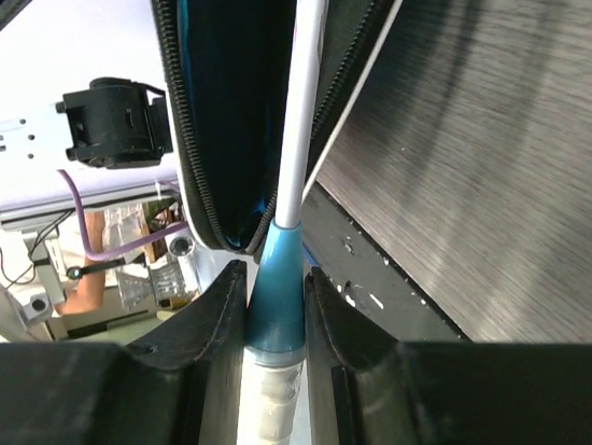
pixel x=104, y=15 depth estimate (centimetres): 65.0
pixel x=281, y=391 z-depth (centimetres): 13.0
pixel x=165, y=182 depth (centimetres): 82.8
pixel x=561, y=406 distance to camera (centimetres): 3.1
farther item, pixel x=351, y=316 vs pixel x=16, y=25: pixel x=16, y=25
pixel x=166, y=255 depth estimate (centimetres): 98.9
